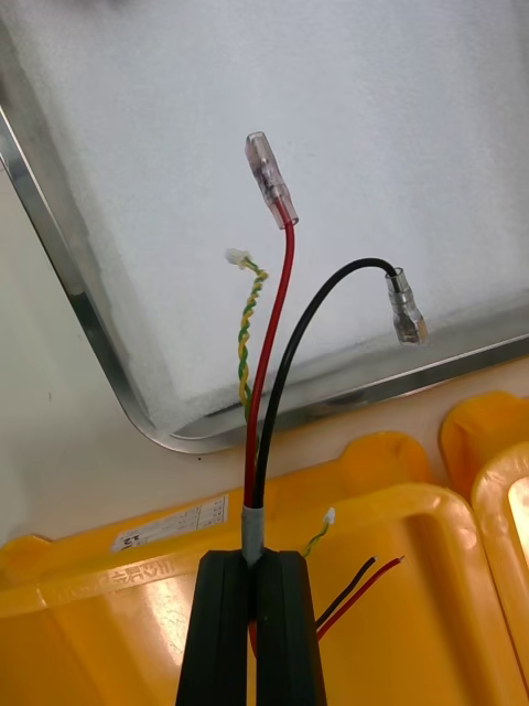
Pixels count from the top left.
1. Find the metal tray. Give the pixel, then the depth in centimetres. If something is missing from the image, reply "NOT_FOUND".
(95, 331), 22 cm
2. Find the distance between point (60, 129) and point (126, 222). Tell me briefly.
Around 5 cm, point to point.
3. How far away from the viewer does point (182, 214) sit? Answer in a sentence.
I'd say 22 cm.
